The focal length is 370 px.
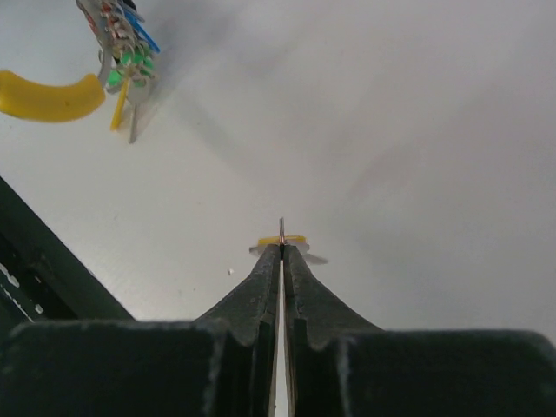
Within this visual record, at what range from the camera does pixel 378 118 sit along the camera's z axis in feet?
0.951

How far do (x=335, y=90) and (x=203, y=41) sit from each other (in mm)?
118

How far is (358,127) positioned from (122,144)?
0.604 feet

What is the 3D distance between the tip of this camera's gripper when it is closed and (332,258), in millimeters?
125

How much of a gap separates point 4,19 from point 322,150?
296 mm

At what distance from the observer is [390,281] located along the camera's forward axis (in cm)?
26.2

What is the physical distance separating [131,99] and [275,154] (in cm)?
12.6

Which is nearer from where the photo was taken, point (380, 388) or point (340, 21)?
point (380, 388)

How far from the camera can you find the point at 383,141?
28.6 cm

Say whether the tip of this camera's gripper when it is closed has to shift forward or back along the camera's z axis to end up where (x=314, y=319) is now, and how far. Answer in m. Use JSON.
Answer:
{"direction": "back", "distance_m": 0.072}

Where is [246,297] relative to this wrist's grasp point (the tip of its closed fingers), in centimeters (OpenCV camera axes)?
(-0.9, 0.4, -5.9)

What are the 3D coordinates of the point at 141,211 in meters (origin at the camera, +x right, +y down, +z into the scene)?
(-0.102, 0.002, 0.281)

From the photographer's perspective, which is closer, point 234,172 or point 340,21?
point 234,172

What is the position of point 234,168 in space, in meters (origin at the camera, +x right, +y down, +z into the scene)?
(-0.033, -0.031, 0.285)

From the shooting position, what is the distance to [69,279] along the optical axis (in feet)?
0.915

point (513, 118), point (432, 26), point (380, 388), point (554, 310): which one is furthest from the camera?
point (432, 26)

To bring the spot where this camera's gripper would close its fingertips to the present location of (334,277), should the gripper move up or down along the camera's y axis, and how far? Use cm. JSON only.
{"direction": "down", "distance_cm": 3.2}

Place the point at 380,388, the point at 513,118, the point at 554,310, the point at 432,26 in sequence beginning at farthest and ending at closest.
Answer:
1. the point at 432,26
2. the point at 513,118
3. the point at 554,310
4. the point at 380,388

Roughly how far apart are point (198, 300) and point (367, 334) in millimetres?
247

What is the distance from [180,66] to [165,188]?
10.5cm

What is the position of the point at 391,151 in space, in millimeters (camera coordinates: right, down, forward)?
(87, -43, 283)

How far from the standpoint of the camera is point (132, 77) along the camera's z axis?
275mm

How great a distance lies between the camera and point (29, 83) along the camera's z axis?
16.3 cm

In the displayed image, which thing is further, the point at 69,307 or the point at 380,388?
the point at 69,307

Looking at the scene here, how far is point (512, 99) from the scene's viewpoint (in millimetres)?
289

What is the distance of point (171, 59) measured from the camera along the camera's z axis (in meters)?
0.309

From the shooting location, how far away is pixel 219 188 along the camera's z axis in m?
0.282
